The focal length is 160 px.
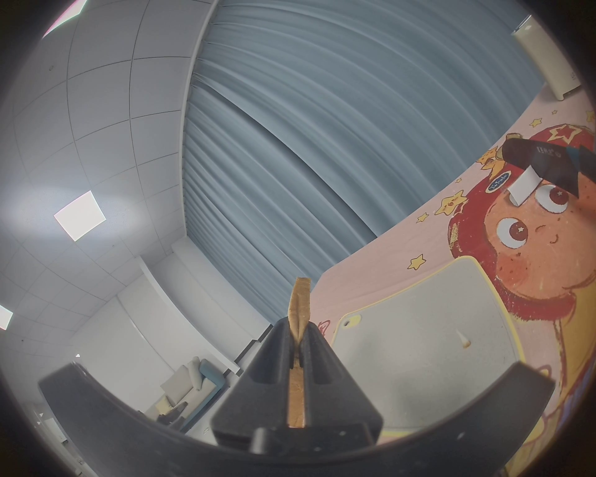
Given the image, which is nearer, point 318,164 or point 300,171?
point 318,164

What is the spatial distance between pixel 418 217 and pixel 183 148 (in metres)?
2.55

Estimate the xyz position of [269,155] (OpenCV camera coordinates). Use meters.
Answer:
(-0.208, -0.611, 1.099)

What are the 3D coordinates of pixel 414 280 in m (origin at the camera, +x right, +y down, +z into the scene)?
(0.185, 0.068, 0.217)

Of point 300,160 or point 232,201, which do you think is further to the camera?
point 232,201

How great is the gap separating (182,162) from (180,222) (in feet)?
4.84

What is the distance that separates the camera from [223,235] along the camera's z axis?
7.211 feet

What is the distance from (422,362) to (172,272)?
4181 millimetres

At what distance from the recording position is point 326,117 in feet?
2.63

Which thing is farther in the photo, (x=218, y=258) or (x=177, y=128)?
(x=218, y=258)

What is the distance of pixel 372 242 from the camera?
0.49m

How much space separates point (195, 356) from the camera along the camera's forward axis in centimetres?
238.7

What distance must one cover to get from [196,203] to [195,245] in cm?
152.5

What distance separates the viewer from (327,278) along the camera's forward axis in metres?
0.59

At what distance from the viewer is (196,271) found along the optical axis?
10.292 feet

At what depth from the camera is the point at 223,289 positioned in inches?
126.57

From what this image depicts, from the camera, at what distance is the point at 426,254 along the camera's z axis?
0.24m

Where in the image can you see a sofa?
(185,378)
